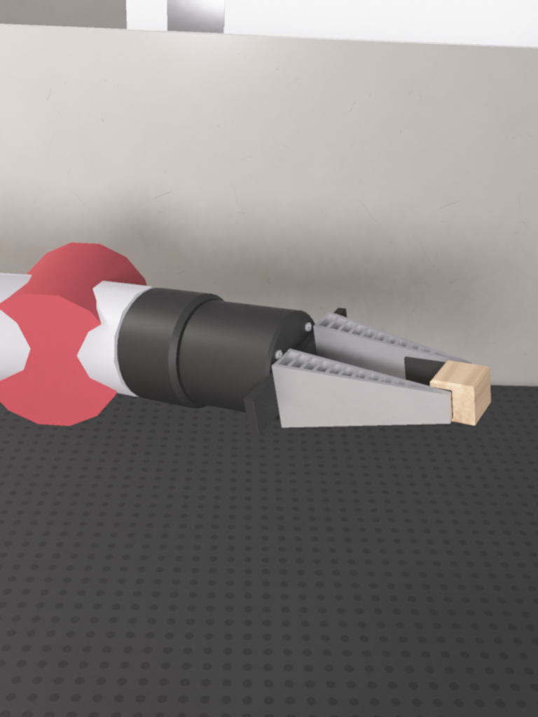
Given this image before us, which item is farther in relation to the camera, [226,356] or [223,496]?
[223,496]

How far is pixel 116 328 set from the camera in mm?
491

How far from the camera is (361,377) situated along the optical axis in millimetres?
426

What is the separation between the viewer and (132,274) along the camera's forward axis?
577 mm

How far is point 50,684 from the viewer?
1.932 ft

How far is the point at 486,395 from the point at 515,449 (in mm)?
515

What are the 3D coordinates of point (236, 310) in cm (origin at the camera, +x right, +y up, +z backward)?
(-1.9, 2.7, -46.9)

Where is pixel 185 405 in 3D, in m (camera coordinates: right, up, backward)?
(-0.049, -0.028, -0.490)

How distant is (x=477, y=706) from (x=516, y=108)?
624mm

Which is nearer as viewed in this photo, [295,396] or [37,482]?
[295,396]

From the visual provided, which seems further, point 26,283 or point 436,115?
point 436,115

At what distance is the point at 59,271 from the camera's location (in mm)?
528

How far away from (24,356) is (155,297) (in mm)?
91

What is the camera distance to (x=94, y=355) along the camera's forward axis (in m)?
0.501

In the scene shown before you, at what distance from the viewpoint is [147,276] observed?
3.223 ft

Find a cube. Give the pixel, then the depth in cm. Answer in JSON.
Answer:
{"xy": [465, 389], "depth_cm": 40.2}

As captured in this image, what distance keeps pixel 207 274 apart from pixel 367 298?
0.196 meters

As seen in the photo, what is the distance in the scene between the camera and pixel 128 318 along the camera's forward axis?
489 millimetres
